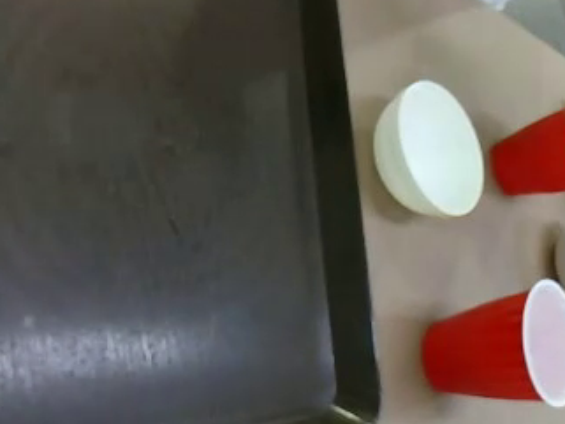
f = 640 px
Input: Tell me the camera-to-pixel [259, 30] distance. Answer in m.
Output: About 0.455 m
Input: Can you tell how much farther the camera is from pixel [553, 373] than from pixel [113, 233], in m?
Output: About 0.116 m
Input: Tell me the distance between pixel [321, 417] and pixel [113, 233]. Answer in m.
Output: About 0.183 m
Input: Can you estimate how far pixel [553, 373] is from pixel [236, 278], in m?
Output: About 0.264 m
